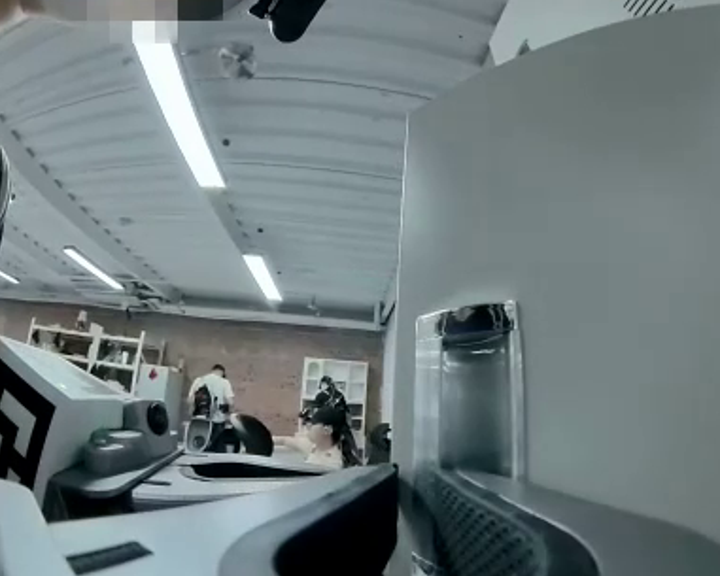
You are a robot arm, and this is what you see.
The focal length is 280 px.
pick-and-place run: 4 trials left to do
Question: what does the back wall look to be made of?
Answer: brick

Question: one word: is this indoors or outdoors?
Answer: indoors

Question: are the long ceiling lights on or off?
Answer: switched on

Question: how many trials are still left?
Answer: 4 trials

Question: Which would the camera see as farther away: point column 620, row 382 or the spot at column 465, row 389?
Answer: The spot at column 465, row 389

